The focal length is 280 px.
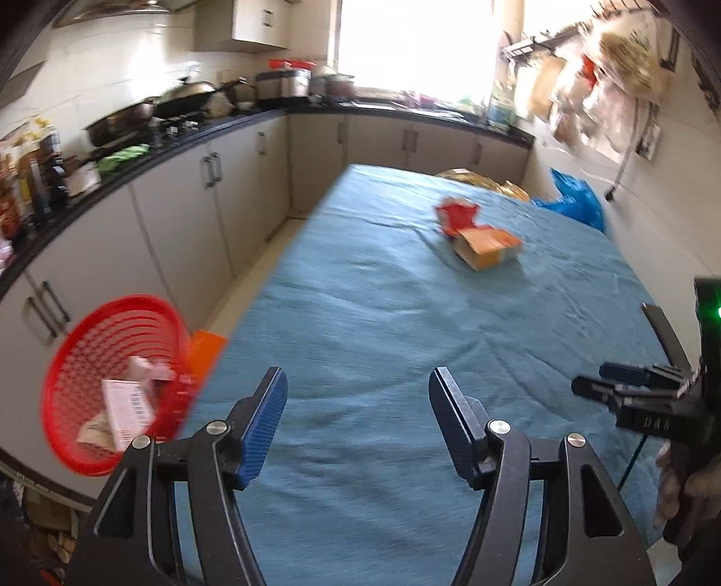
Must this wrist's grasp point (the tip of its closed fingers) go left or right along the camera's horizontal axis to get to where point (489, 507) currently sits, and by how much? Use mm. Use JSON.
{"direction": "right", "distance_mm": 29}

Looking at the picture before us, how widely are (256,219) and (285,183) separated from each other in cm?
38.7

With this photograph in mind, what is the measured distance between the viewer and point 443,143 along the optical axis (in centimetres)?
131.7

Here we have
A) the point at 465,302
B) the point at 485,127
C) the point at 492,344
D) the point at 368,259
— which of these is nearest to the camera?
the point at 492,344

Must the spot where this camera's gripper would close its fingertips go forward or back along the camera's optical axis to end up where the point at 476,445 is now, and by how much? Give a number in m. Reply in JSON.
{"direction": "back", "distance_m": 0.066}

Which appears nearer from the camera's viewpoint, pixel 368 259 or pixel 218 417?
pixel 218 417

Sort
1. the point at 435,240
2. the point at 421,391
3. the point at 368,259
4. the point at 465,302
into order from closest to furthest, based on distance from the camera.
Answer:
the point at 421,391 → the point at 465,302 → the point at 368,259 → the point at 435,240

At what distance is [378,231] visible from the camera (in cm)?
36.5

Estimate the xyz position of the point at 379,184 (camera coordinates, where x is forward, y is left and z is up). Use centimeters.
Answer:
(50.0, -4.1, 22.0)

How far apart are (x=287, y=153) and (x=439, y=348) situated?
1.638m

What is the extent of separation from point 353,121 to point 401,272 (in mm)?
1418

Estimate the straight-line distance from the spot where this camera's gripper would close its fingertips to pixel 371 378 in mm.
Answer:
79

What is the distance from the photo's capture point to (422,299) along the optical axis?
10.78 inches

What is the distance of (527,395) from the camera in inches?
7.77

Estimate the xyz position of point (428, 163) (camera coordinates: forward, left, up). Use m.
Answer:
(1.415, -0.400, 0.773)

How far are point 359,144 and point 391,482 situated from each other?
5.322ft

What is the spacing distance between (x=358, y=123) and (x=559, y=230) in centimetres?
128.5

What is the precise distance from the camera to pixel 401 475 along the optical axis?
0.150 meters

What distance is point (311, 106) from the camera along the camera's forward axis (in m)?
1.325

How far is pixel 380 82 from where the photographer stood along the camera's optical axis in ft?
5.149

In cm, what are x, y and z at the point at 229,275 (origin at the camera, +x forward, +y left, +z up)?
(120.4, 60.9, 11.1)

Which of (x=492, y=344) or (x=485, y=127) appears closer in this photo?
(x=492, y=344)

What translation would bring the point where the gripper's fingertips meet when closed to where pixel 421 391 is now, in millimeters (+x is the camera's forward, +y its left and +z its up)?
(68, -48, -36)

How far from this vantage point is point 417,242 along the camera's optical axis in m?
0.354

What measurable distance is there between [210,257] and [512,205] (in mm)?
1078

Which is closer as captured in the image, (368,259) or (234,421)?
(234,421)

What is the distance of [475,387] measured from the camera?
20.3cm
